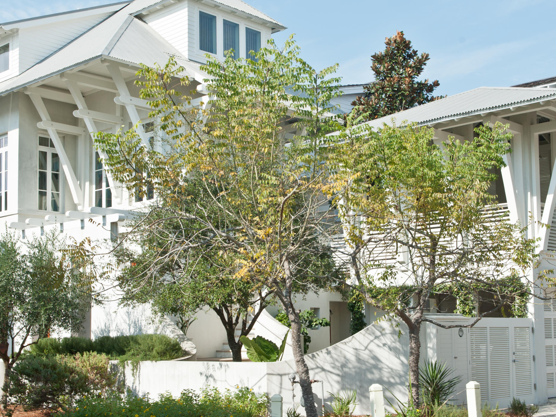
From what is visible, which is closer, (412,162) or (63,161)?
(412,162)

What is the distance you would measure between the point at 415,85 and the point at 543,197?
13.9 m

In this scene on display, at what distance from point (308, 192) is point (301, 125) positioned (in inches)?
46.8

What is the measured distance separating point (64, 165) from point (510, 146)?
12.7 meters

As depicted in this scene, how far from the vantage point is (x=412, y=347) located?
469 inches

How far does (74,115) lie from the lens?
20.8m

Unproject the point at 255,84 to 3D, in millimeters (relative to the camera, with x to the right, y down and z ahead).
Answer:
(-357, -1964, 11947)

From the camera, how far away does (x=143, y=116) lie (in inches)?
817

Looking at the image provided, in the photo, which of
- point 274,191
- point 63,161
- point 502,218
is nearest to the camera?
point 274,191

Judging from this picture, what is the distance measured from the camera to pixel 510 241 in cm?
1169

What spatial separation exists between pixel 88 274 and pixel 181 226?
1818 mm

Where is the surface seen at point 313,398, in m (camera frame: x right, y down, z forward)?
(0.53, 2.86, 11.47)

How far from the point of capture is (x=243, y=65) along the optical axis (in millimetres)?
12057

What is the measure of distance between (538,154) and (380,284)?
4.66 metres

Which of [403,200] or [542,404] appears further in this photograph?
[542,404]

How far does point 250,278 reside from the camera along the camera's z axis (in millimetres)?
11381

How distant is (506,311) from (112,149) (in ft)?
33.8

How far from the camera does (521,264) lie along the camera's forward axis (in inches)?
452

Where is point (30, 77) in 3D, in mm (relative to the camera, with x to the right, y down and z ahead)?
(-6903, -3664, 21270)

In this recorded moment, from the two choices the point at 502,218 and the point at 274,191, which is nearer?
the point at 274,191

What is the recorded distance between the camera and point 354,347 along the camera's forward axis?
44.7 feet

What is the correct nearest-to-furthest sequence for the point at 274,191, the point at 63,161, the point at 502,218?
the point at 274,191 → the point at 502,218 → the point at 63,161

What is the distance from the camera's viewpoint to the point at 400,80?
1207 inches
